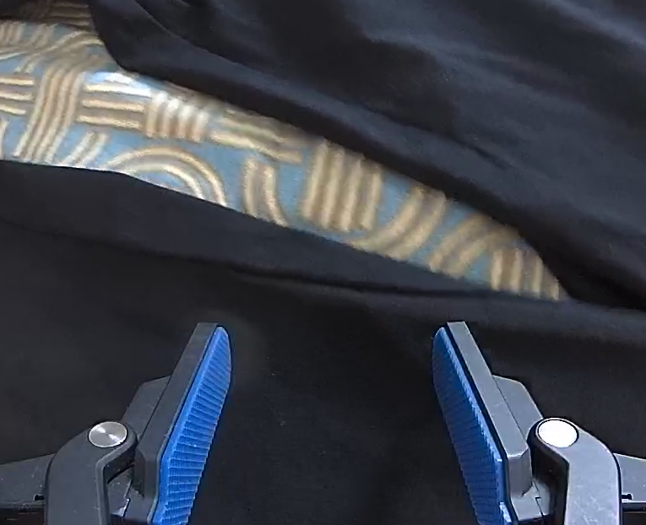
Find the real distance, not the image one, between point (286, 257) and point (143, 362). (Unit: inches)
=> 2 in
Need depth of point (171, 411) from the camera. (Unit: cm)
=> 9 cm
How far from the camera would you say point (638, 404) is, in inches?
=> 5 in
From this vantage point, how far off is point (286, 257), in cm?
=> 15 cm
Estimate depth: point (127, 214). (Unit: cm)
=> 15 cm
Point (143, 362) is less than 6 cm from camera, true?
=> No
